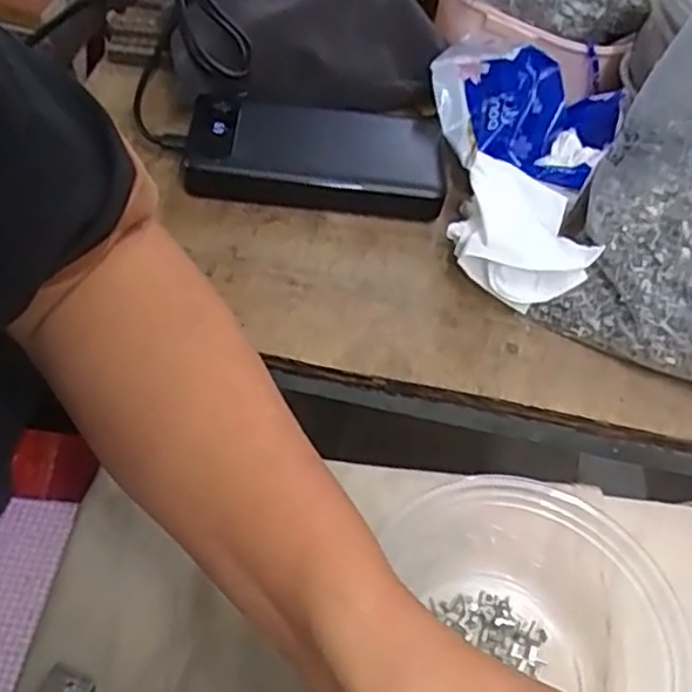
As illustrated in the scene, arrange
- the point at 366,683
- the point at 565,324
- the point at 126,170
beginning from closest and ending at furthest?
the point at 366,683 → the point at 126,170 → the point at 565,324

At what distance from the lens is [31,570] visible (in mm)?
344

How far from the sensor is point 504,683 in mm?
217

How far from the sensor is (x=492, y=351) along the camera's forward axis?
0.42 metres

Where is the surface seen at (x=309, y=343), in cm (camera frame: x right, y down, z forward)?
(-1.9, -0.2, 40.1)

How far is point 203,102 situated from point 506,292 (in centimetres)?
22.1

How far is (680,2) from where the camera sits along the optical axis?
45.9 cm

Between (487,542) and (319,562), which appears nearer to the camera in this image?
(319,562)

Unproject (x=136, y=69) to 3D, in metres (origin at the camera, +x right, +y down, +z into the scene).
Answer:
(-0.143, -0.189, 0.519)

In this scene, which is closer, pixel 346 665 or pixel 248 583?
pixel 346 665

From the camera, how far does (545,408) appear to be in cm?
40.0

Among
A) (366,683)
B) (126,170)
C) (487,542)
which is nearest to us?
(366,683)

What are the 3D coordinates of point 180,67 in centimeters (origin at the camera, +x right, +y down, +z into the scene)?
(-10.6, -17.8, 48.6)

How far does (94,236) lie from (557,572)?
26.7 cm

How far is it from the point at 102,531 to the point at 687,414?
1.007 feet

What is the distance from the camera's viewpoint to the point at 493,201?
44.6cm

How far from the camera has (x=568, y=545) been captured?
37.7cm

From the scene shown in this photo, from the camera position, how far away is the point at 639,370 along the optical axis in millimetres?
423

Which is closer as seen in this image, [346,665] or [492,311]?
[346,665]

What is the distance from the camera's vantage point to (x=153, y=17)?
0.55 metres

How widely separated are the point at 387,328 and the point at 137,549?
0.17m

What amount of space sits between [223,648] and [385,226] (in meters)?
0.26

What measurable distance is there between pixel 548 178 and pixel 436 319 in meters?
0.11
